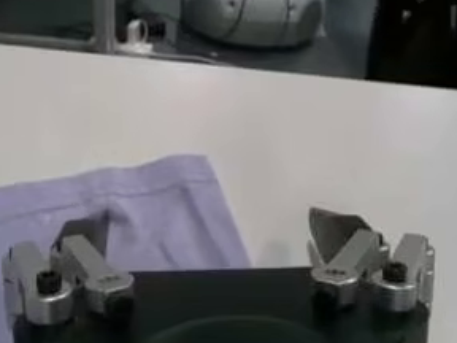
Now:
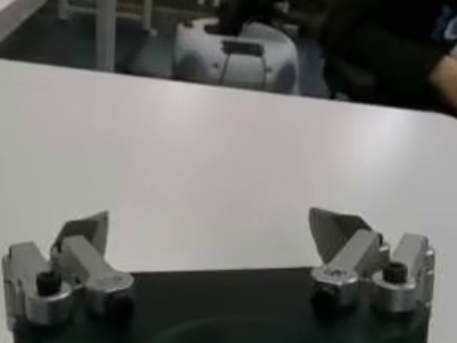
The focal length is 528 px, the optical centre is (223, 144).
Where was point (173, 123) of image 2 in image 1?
[243, 164]
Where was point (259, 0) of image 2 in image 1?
out of view
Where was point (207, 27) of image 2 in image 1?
out of view
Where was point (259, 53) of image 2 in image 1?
out of view
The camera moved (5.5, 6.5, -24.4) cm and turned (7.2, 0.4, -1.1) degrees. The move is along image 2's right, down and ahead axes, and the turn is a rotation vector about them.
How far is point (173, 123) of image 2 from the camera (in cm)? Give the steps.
In image 1: (243, 164)
Lens distortion: small
Corrected for the turn = (243, 164) rotated by (-7.2, -0.4, 1.1) degrees = (239, 231)
Parallax in y = 231 - 123 = 108 px
Pixels from centre = 231 - 144 = 87 px
Depth = (focal length * move down - pixels from centre * move ahead) / parallax = (528 * 6.5 - 87 * (-24.4)) / 108 = (3432 - (-2122.8)) / 108 = 5554.8 / 108 = 51.4 cm
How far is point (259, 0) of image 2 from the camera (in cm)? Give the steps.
In image 1: out of view, so can't triangulate
Depth by eye: about 236.5 cm
